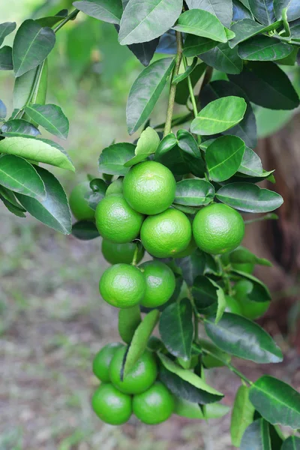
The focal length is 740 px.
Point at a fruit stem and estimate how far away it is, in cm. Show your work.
Location: (173, 85)
Endpoints: (166, 135), (180, 32)
Size in pixels = sqrt((180 - 166)**2 + (135 - 32)**2) = 104 px
Physical size ~ 8.9 cm
Distance = focal length * physical size / size in pixels = 740 * 8.9 / 104 = 63.3 cm
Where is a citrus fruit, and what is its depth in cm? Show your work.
Location: (149, 187)
Endpoints: (132, 167), (166, 208)
Size in pixels = sqrt((166 - 132)**2 + (208 - 167)**2) = 53 px
Physical size ~ 4.4 cm
Distance = focal length * physical size / size in pixels = 740 * 4.4 / 53 = 61.4 cm
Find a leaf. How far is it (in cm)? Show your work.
Location: (243, 339)
Endpoints: (205, 321), (282, 357)
Size in pixels = sqrt((282 - 205)**2 + (357 - 321)**2) = 85 px
Physical size ~ 8.4 cm
Distance = focal length * physical size / size in pixels = 740 * 8.4 / 85 = 73.1 cm
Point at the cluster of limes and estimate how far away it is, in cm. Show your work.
Location: (130, 388)
Endpoints: (94, 358), (166, 419)
Size in pixels = sqrt((166 - 94)**2 + (419 - 358)**2) = 94 px
Physical size ~ 9.5 cm
Distance = focal length * physical size / size in pixels = 740 * 9.5 / 94 = 74.8 cm
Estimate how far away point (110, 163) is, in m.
0.639
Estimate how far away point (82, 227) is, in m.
0.786
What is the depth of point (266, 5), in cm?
66.1
